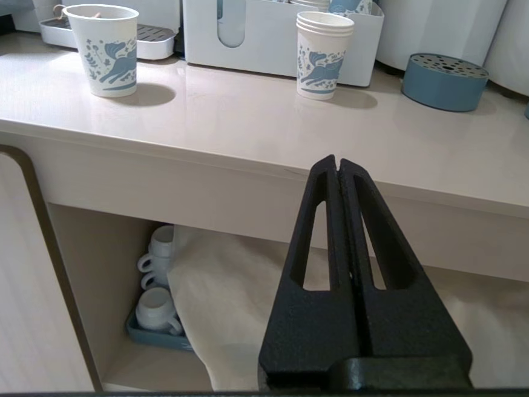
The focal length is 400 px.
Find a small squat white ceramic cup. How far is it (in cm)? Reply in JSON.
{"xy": [156, 312], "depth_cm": 71.7}
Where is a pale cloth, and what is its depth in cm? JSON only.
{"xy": [506, 312], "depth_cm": 65.3}
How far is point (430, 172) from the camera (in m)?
0.41
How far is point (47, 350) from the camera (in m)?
0.60
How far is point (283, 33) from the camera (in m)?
0.56
